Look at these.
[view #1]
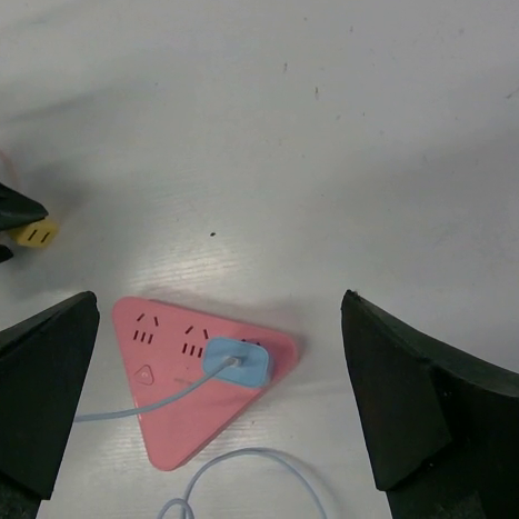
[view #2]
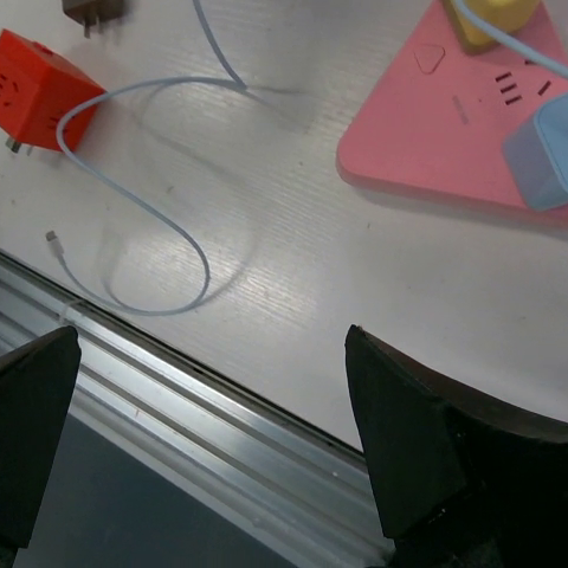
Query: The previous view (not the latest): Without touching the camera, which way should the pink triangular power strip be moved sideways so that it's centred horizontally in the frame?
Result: right
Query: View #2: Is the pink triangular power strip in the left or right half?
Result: right
